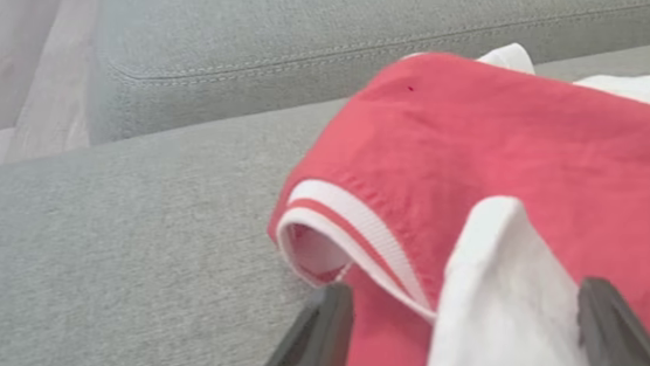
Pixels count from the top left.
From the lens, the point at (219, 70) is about 17.4 inches away.
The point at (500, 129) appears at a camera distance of 6.6 inches.
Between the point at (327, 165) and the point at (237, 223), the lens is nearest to the point at (327, 165).
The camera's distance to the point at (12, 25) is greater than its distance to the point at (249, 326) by 52.4 inches.
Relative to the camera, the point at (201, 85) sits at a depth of 17.3 inches.
